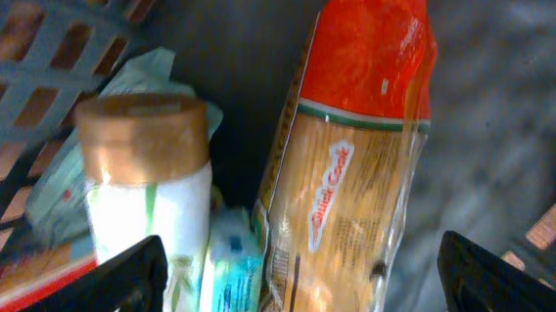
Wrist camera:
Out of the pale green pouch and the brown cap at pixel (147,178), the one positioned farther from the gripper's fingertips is the pale green pouch.
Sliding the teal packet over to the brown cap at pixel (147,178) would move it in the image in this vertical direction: up.
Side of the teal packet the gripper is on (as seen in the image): right
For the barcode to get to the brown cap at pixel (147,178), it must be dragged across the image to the left.
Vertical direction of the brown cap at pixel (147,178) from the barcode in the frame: up
